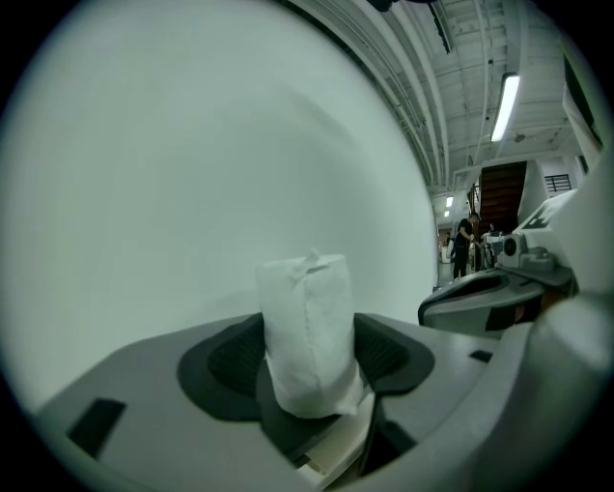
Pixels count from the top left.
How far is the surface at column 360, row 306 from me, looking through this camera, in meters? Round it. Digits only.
0.24
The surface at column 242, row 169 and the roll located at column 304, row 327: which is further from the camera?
surface at column 242, row 169
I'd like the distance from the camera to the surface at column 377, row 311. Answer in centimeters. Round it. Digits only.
30
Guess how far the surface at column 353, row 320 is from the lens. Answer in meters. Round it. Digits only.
0.08
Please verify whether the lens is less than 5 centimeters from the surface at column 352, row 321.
Nope.
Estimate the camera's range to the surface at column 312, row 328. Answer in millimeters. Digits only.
64
